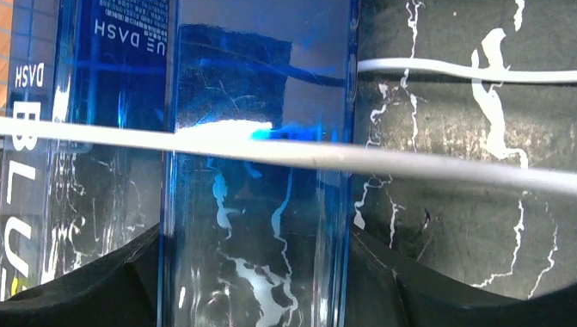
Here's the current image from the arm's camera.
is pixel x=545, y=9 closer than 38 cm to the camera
Yes
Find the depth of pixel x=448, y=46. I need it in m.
Approximately 0.165 m
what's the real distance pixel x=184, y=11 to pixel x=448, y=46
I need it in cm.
Approximately 11.0 cm
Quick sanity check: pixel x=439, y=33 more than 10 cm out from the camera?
Yes
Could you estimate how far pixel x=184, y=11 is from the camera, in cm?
Approximately 12.4 cm
